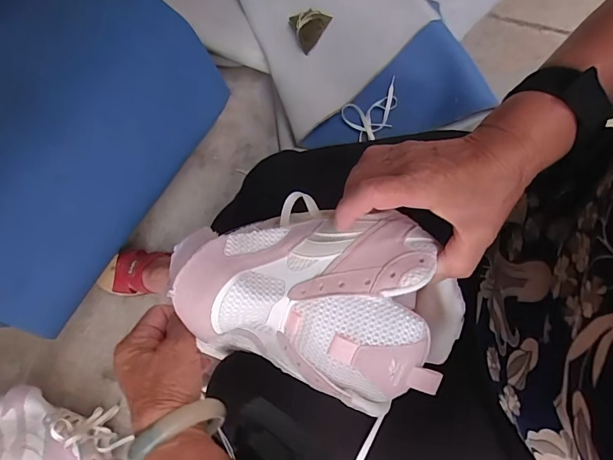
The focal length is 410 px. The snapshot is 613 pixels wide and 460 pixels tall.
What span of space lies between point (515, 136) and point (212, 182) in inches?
26.69

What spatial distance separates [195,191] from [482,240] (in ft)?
2.255

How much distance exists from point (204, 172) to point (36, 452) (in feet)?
1.829

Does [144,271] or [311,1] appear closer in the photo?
[144,271]

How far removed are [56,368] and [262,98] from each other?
26.86 inches

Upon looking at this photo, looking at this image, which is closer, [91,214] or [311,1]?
[91,214]

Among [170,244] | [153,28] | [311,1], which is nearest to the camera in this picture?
[153,28]

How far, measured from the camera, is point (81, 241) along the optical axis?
0.780 m

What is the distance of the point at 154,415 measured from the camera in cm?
25.8

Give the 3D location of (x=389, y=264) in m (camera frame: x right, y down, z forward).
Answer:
(0.055, 0.022, 0.271)

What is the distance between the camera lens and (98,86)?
71.5cm

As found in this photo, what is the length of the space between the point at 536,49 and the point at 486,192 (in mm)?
835

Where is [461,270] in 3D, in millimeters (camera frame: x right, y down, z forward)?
(101, 26, 269)

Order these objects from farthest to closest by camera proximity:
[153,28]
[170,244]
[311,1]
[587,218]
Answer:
[311,1] > [170,244] > [153,28] > [587,218]

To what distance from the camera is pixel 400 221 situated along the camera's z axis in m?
0.298

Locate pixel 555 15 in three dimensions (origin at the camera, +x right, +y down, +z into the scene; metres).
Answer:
(0.539, -0.465, 0.891)

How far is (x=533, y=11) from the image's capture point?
899 mm

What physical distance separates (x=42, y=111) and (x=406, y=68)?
27.03 inches

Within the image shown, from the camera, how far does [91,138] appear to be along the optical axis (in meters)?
0.746

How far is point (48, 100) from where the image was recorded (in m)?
0.704

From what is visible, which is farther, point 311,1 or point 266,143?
point 311,1

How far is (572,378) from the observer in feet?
0.778

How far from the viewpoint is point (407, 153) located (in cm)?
27.8
